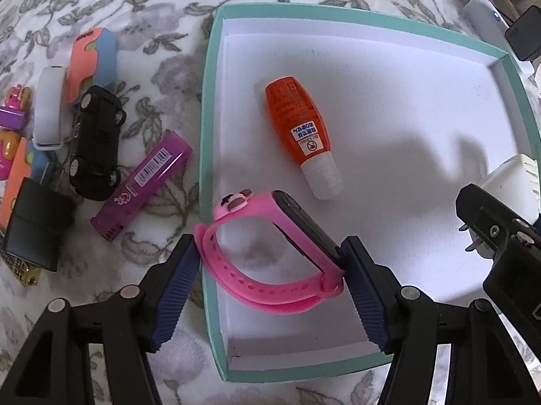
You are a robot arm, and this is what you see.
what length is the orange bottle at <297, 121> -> My estimate is 7.6 centimetres.
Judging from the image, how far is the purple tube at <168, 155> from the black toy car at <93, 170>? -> approx 4.8 centimetres
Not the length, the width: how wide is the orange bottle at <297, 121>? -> Approximately 2.5 centimetres.
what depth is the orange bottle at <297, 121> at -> It's roughly 14.8 centimetres from the lens.
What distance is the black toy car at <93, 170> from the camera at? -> It's roughly 13.4 centimetres from the lens.
